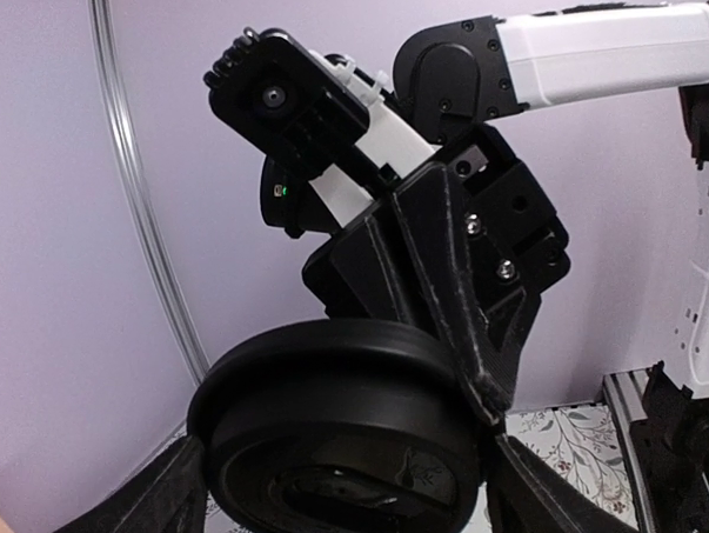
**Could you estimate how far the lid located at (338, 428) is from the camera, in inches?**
2.9 inches

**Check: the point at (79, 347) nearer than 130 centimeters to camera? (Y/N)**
Y

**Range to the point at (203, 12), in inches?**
20.3 inches

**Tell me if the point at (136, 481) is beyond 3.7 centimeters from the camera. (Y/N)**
Y

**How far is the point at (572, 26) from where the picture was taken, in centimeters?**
17.7 centimeters

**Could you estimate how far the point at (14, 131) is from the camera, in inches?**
16.9 inches

